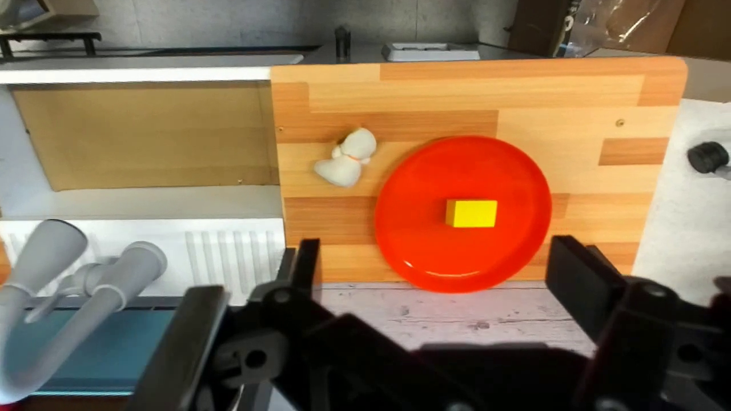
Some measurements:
Figure out whether pixel 697,273 or pixel 641,234 is nearer the camera. Answer: pixel 641,234
the camera and pixel 474,367 less than 200 mm apart? Write 1 for yes and 0 for no. Answer: 1
What's the spatial distance between pixel 629,202 and pixel 144,112? Answer: approx. 574 mm
depth from camera for pixel 144,112 Answer: approx. 518 mm
Camera-to-pixel 258,258 range? Answer: approx. 496 mm
Estimate, in the real 3D scene, the distance from pixel 641,234 to pixel 258,258. Answer: approx. 439 mm
Estimate depth: pixel 27,84. Answer: approx. 503 mm
